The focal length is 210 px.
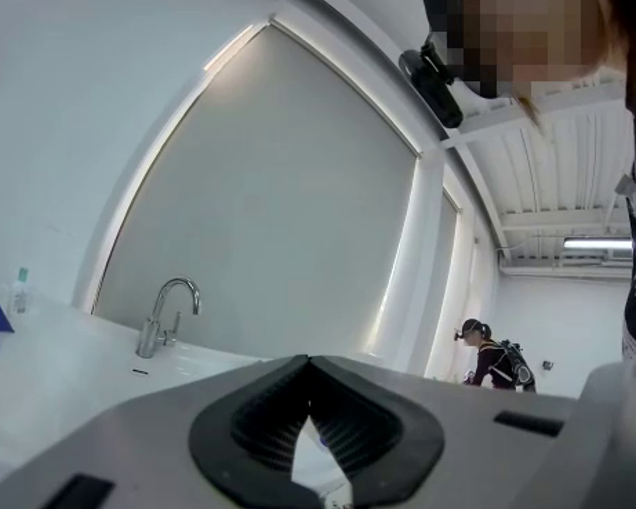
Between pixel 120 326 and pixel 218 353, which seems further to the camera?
pixel 218 353

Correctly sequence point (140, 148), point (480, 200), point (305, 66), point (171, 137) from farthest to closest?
point (480, 200), point (305, 66), point (171, 137), point (140, 148)

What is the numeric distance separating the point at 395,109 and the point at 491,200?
1.753 meters

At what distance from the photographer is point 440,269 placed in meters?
2.016

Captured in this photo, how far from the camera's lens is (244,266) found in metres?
0.871

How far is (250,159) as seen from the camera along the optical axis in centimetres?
87.4

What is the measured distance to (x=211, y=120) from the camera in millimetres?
762

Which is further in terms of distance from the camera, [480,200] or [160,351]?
[480,200]

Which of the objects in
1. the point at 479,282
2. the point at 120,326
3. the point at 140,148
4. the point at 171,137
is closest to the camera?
the point at 120,326

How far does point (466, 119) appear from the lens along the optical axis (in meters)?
1.514

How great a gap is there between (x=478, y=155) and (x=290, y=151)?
6.973ft

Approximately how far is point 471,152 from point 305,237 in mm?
2012

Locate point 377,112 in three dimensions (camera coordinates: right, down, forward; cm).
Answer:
(47.7, -112.0, 143.7)

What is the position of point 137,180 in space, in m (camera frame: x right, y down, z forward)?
(-0.664, -0.281, 0.591)

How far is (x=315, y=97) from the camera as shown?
108.6cm

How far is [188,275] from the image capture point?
0.729 meters

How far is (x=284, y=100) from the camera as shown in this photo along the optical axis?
3.180 feet

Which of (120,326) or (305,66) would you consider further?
(305,66)

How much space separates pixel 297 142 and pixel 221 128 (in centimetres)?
39.2

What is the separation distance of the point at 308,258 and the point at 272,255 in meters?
0.202

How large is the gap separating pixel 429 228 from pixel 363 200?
2.104 feet

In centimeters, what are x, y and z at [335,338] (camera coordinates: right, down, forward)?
(11.1, 50.7, 119.8)

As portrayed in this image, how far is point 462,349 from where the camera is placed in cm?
241.0
